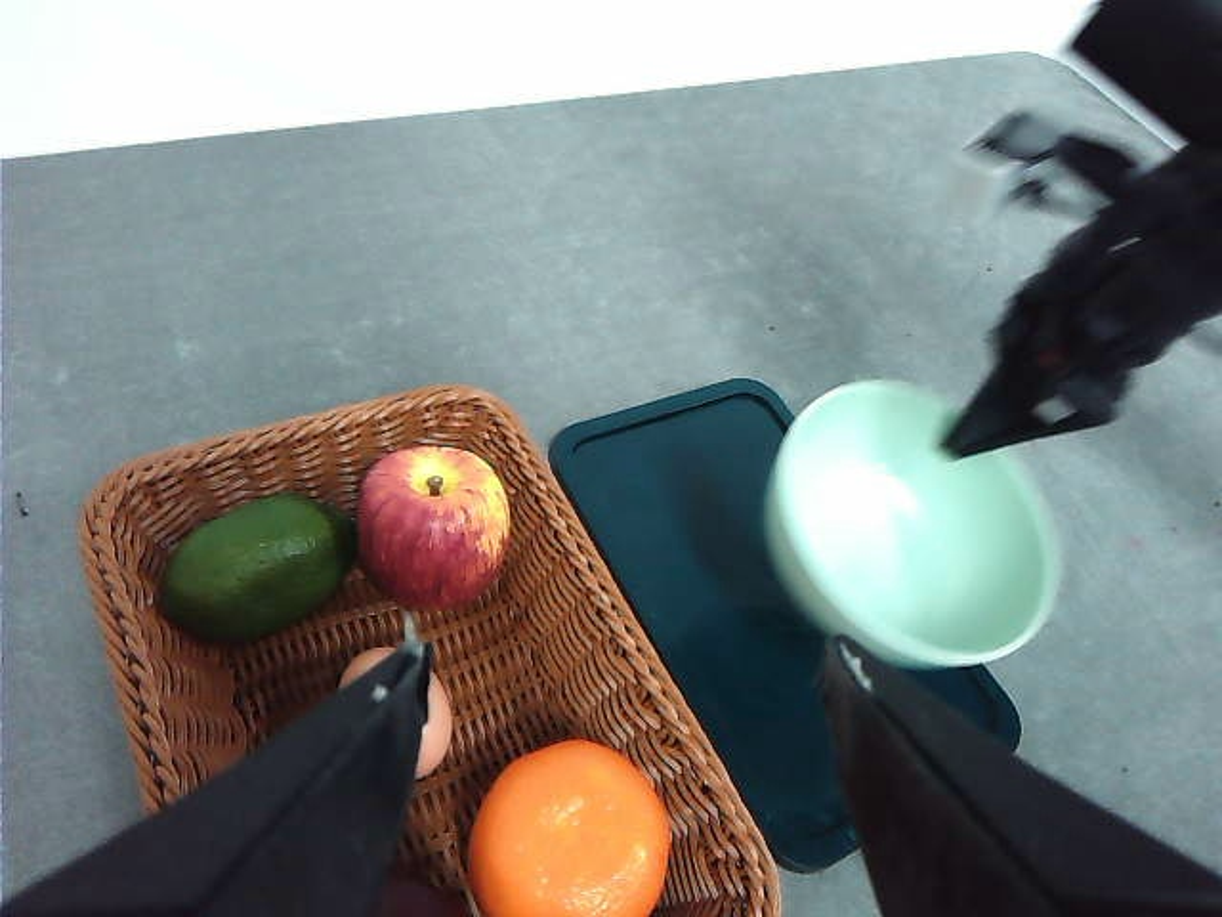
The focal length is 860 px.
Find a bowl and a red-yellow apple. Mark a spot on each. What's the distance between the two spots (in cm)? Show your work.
Bowl: pixel (919, 553), depth ≈ 46.0 cm
Red-yellow apple: pixel (434, 505), depth ≈ 38.5 cm
Offset across the image ≈ 24.1 cm
Depth offset = 46.0 - 38.5 = 7.5 cm
Total distance = √(offset across the image² + depth offset²) = √(24.1² + 7.5²) = 25.2 cm
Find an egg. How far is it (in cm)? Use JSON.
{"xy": [440, 749], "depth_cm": 36.0}
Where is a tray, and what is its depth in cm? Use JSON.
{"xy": [663, 478], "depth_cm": 52.3}
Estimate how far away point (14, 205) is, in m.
0.563
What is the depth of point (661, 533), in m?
0.497
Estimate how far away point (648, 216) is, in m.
0.689
